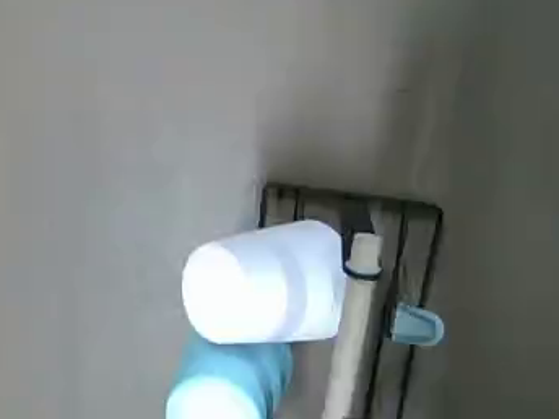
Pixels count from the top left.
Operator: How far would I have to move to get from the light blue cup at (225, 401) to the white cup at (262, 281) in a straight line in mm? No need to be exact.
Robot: 71 mm.
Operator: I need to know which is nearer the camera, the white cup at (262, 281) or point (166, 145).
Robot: The white cup at (262, 281).
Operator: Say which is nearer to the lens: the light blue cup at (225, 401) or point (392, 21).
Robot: The light blue cup at (225, 401).
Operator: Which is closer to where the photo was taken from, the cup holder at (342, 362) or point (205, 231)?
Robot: The cup holder at (342, 362).
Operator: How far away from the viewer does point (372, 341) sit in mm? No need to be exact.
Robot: 507 mm.
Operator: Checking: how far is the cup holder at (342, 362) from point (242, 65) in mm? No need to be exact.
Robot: 240 mm.
